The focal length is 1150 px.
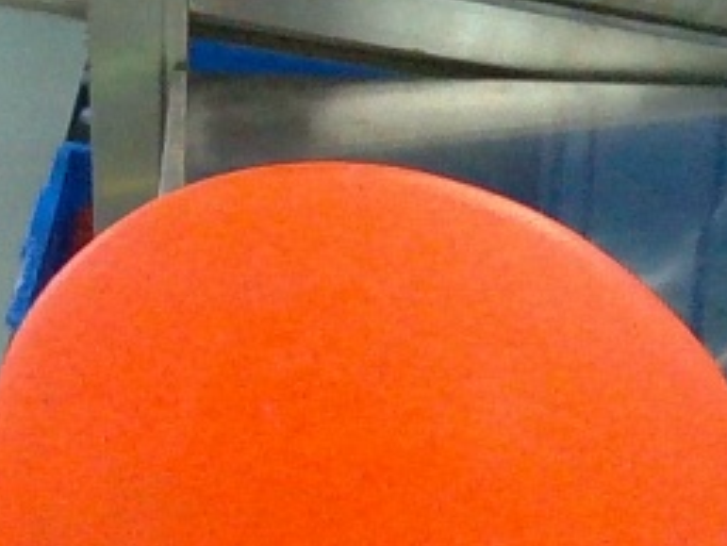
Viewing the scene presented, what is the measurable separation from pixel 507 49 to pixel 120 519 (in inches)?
29.23

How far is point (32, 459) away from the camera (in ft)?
0.208

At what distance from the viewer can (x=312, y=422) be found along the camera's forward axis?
0.064m

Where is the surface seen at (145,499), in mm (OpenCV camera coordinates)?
(-12, 13, 63)

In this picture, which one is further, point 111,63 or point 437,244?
point 111,63

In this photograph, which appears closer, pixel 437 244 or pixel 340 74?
pixel 437 244

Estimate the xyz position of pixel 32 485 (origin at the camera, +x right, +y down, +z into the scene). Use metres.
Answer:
(-0.019, 0.012, 0.063)

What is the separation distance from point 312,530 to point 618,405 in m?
0.019

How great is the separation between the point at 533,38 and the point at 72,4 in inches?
12.21

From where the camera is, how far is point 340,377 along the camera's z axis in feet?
0.214

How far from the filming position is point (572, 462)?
0.215ft

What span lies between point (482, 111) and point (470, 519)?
2.216ft

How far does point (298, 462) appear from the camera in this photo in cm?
6.4

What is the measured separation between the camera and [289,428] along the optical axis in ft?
0.211

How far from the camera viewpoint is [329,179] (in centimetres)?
7.4

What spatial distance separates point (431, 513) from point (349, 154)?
0.603 m

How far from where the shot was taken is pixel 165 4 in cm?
71.9

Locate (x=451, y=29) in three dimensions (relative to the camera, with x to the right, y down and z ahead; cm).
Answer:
(5.5, -16.3, 76.7)

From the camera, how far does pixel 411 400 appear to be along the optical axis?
2.57 inches

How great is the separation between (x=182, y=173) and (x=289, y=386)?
0.558m
